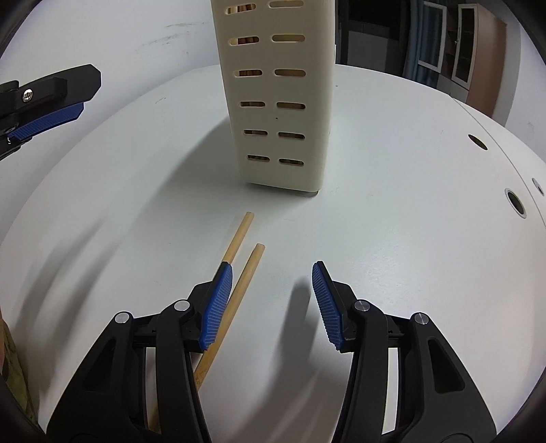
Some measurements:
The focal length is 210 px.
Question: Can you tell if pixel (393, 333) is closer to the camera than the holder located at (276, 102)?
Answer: Yep

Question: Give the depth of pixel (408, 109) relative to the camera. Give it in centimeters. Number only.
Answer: 33.2

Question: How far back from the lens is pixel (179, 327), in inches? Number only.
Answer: 2.5

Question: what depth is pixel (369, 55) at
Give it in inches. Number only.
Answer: 91.7

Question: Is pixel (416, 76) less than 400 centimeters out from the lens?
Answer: Yep

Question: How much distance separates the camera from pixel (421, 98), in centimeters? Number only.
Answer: 40.5

